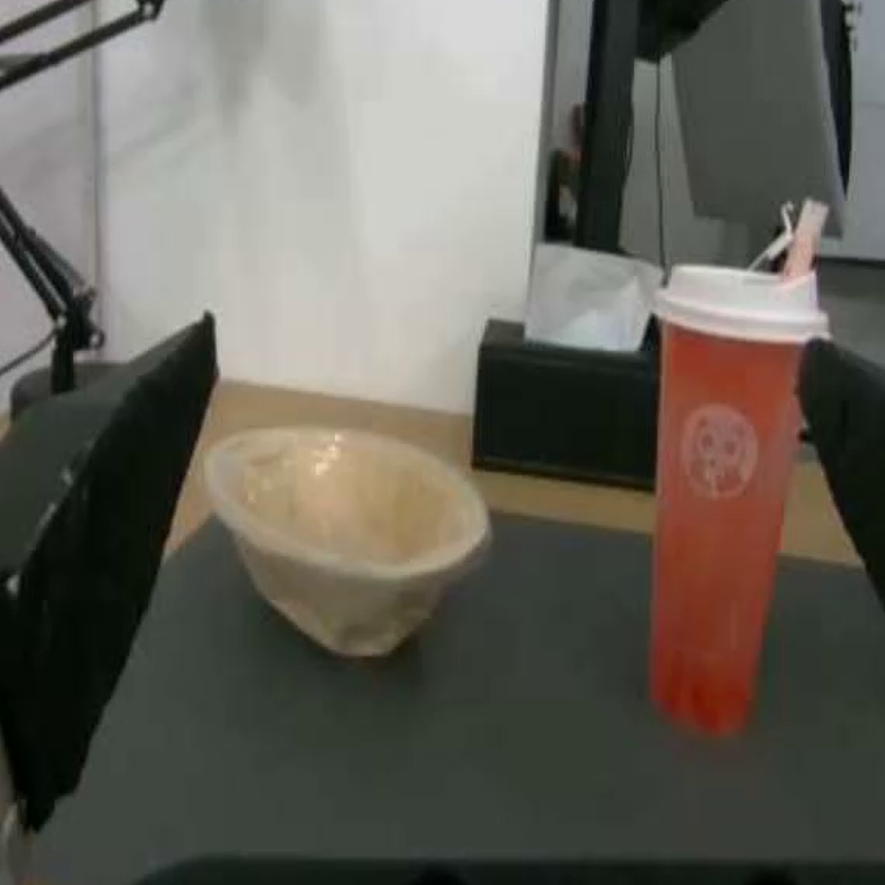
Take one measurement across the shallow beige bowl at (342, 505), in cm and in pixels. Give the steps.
Actual span ≈ 13.0 cm
Opposite edges: (266, 600), (394, 441)
Span in the image = √((394 − 266)² + (600 − 441)²) = 204 px
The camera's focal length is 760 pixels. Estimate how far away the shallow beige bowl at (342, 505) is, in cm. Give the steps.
Depth = focal length × actual span / span in the image = 760 × 13.0 / 204 = 48.4 cm
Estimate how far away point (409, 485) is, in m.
0.525
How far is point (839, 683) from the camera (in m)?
0.465
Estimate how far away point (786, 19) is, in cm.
161.8
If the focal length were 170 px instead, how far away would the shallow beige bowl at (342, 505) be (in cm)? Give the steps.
Depth = focal length × actual span / span in the image = 170 × 13.0 / 204 = 10.8 cm
